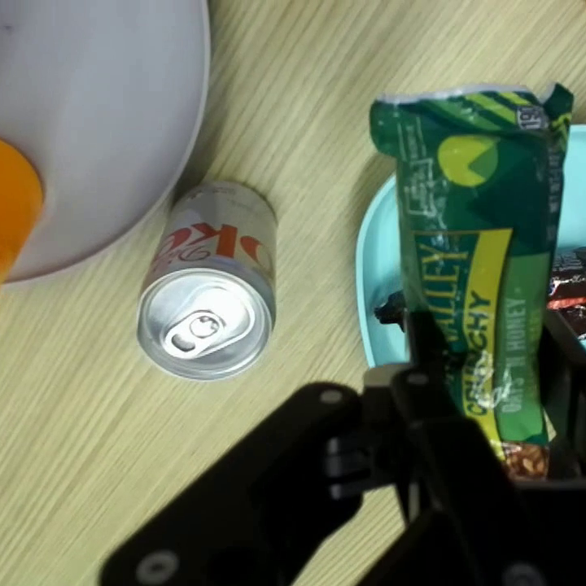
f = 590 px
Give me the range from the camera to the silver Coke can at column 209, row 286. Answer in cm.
23.4 cm.
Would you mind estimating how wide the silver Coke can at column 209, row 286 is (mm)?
50 mm.
